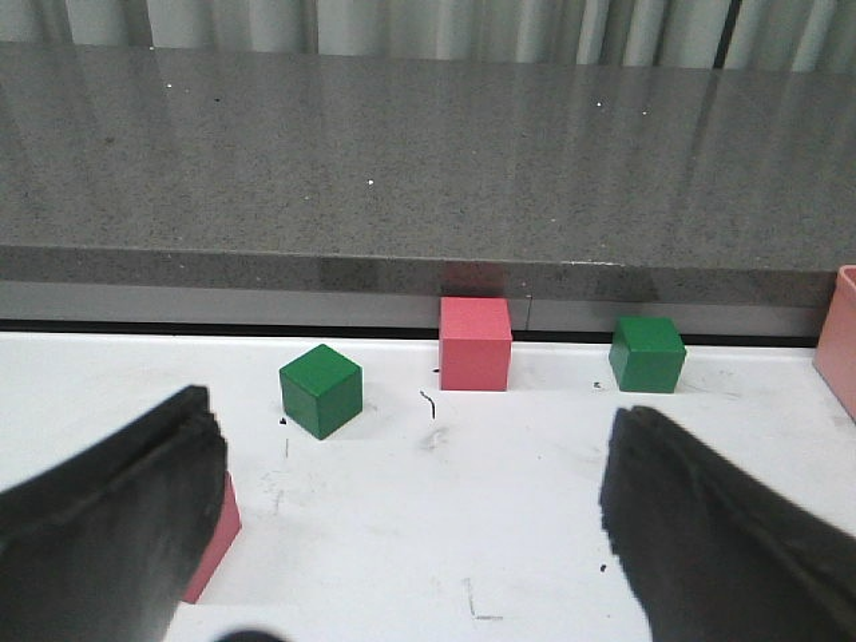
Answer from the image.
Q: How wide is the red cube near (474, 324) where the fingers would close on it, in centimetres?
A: 6 cm.
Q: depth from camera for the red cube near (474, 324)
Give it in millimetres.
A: 563 mm.
